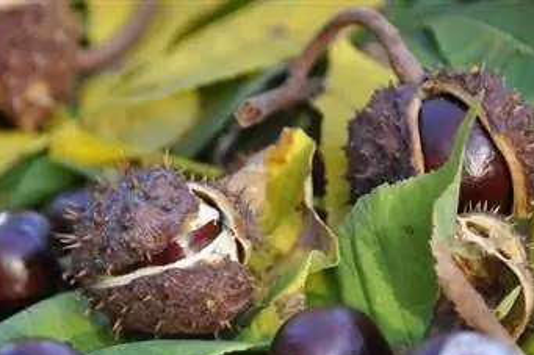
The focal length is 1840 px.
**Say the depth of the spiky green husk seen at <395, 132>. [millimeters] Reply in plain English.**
The camera is 491mm from the spiky green husk seen at <395, 132>.

